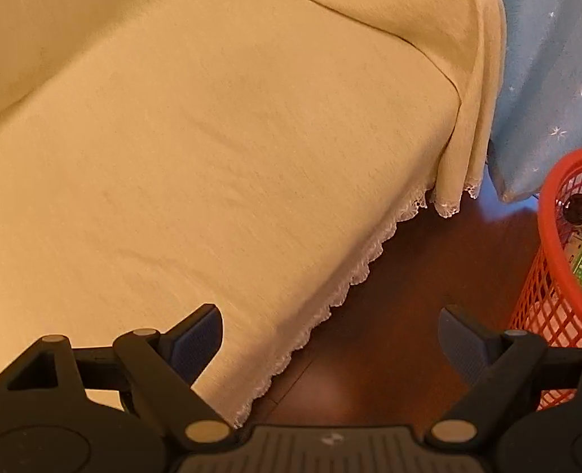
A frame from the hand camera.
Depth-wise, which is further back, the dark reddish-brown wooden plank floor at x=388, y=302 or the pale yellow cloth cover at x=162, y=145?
the dark reddish-brown wooden plank floor
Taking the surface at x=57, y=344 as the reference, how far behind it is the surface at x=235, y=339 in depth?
approximately 10.9 in
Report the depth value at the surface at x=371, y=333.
approximately 25.6 in
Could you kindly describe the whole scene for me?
A piece of furniture draped in a pale yellow cloth with a scalloped lace edge fills much of the view, above a dark reddish-brown floor. A red openwork container holding some items stands at the right, with light blue patterned fabric hanging behind it. Parts of a black gripper show along the bottom.
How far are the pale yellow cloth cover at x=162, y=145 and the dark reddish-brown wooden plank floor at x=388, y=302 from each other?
approximately 19.5 in
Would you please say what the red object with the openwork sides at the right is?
It is a red plastic basket.
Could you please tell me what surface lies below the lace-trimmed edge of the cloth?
The dark brown floor.
